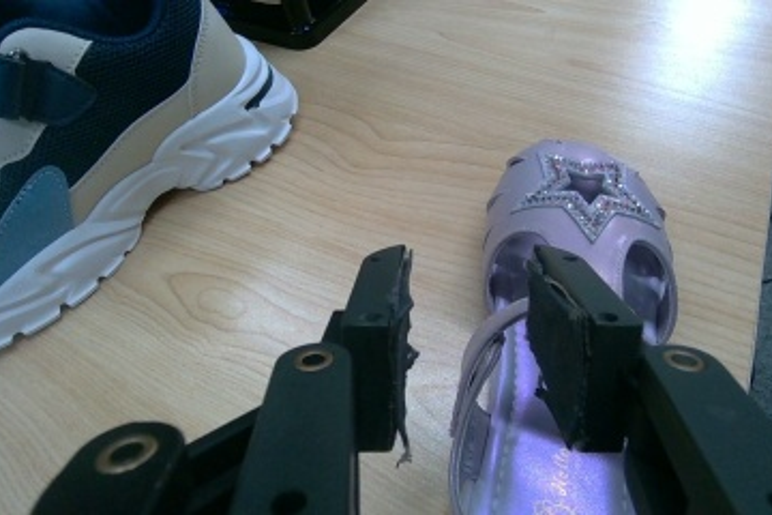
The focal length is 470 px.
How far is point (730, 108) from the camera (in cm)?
25.3
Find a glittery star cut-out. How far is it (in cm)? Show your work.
Pixel: (577, 181)
Opposite edges: (545, 176), (659, 227)
Apparent span = √((659 - 545)² + (227 - 176)²) = 125 px
Actual span ≈ 4.2 cm
Distance from the camera = focal length × actual span / apparent span = 470 × 4.2 / 125 = 15.8 cm
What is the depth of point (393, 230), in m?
0.219
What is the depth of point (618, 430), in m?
0.077
